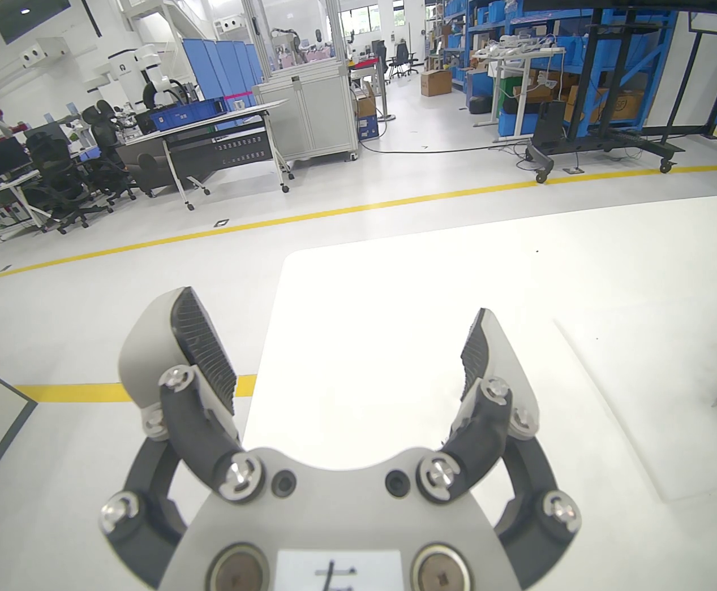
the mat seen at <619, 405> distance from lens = 0.26m
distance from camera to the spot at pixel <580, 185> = 1.85m
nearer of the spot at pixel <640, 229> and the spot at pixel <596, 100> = the spot at pixel <640, 229>
